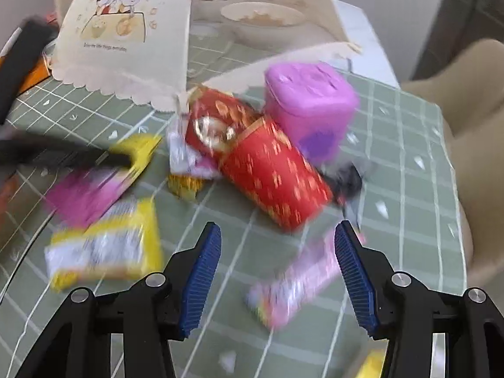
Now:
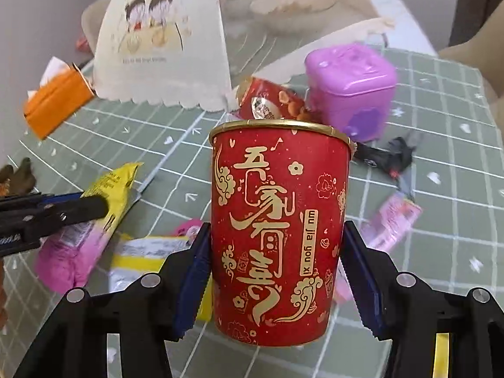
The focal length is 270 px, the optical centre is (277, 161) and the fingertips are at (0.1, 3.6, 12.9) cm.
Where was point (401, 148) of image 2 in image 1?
[350, 177]
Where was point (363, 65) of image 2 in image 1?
[324, 86]
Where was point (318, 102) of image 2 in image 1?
[273, 117]
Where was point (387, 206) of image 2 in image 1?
[331, 232]
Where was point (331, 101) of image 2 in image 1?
[285, 118]
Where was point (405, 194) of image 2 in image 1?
[351, 222]
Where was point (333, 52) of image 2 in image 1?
[296, 69]
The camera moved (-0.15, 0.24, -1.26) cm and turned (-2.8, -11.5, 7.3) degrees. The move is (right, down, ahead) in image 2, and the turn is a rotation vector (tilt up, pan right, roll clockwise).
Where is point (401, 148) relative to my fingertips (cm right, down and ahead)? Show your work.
In image 1: (350, 177)
Lens distortion: too large to triangulate
Estimated depth ≈ 26.4 cm
Right of the camera ≈ 13.1 cm
Down from the camera ≈ -1.4 cm
From the fingertips = (right, down, depth) − fingertips = (13.1, -1.4, 26.4) − (0.1, 3.6, 12.9) = (13.0, -5.0, 13.5) cm
Between the fingers? no
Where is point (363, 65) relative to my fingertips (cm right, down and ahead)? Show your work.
In image 1: (324, 86)
Lens distortion: too large to triangulate
Estimated depth ≈ 23.9 cm
Right of the camera ≈ 8.3 cm
Down from the camera ≈ -9.3 cm
From the fingertips = (right, down, depth) − fingertips = (8.3, -9.3, 23.9) − (0.1, 3.6, 12.9) = (8.2, -12.9, 11.0) cm
Between the fingers? no
